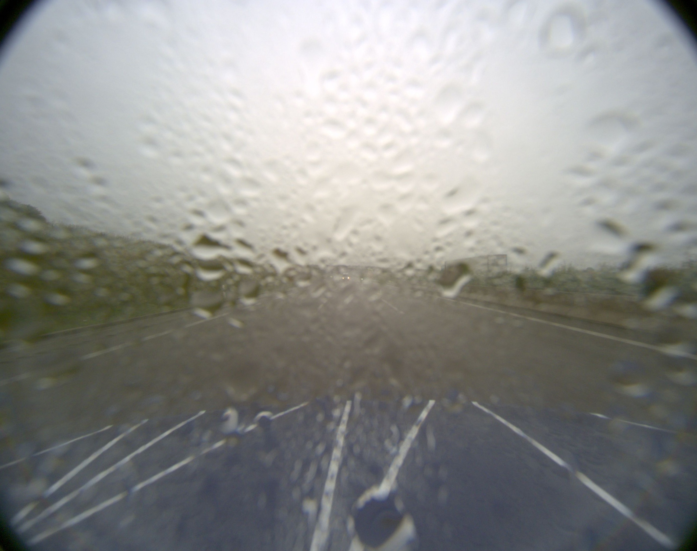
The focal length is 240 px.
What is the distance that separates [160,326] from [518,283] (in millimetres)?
15094

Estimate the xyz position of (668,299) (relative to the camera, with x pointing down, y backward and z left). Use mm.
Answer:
(499, -5899, -7681)

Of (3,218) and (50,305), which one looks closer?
(50,305)

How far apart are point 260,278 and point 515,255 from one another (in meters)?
34.4

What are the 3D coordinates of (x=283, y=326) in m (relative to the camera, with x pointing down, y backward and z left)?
(1.65, -8.34, 2.28)

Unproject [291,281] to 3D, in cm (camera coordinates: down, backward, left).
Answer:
(77, -5205, 1231)

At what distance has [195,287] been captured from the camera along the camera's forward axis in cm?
1984

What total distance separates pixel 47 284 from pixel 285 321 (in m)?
11.3

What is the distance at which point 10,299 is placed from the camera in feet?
29.7

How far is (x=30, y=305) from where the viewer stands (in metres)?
9.35

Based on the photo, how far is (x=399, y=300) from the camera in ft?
49.8

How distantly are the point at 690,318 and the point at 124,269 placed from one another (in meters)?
24.0

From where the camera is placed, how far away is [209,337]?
7039 millimetres

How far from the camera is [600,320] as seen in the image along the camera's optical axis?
6.72m

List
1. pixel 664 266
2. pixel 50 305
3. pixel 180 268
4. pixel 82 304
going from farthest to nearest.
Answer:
pixel 180 268
pixel 82 304
pixel 50 305
pixel 664 266

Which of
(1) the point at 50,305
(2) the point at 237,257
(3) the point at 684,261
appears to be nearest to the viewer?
(3) the point at 684,261

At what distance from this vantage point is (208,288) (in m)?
21.2

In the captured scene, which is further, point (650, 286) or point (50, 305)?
point (50, 305)

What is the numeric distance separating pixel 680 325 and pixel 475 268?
32510 mm

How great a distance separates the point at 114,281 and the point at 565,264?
2197 cm

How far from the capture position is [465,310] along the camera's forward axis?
10.7m

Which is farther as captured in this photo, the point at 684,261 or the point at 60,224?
the point at 60,224

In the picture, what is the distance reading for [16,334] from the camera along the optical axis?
26.9ft
